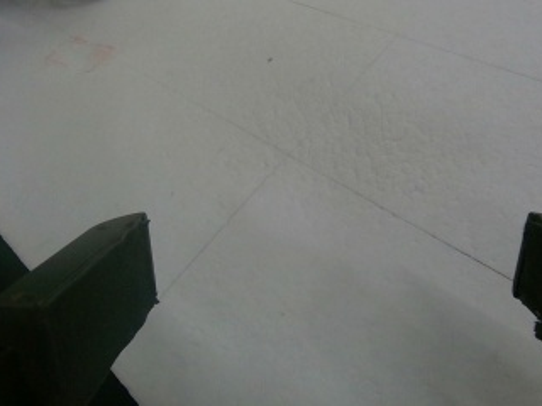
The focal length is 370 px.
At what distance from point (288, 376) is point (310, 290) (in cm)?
3.1

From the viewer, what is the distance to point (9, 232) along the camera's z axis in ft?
0.62

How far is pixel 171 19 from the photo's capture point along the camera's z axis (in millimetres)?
244

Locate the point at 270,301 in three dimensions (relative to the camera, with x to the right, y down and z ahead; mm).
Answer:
(0, 38, 140)

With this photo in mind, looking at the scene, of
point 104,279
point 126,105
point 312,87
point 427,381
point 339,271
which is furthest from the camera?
point 126,105

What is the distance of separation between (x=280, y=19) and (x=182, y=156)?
106 mm

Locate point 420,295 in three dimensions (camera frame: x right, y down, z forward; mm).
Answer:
(54, 33, 128)

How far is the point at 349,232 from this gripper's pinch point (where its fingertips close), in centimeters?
3.7

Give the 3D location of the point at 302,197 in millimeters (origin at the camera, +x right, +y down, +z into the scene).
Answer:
(14, -3, 158)

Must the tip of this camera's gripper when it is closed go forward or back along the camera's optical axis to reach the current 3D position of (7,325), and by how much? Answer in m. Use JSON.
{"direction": "back", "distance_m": 0.053}

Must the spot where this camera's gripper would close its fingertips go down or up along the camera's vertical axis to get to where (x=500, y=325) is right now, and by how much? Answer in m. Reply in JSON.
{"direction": "down", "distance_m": 0.033}

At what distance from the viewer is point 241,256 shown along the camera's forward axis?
0.15m

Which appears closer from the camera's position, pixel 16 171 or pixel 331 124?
pixel 331 124

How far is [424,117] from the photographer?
16.3cm

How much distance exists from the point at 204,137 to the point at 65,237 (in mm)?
80

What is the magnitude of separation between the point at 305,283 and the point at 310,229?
0.89 inches

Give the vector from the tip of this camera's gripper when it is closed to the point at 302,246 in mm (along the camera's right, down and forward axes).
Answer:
(-5, 9, 36)

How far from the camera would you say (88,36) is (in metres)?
0.26

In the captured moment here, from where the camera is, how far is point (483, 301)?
0.12 metres

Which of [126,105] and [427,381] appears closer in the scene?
[427,381]

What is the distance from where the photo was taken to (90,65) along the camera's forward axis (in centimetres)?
24.1

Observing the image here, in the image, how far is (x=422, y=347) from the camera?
4.72 inches

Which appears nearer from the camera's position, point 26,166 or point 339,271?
point 339,271

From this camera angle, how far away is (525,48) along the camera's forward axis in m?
0.17

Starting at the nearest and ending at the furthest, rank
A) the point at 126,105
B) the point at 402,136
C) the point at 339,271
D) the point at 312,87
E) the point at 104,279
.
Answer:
1. the point at 104,279
2. the point at 339,271
3. the point at 402,136
4. the point at 312,87
5. the point at 126,105

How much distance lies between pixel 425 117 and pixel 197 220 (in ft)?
0.37

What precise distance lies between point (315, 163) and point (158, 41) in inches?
5.62
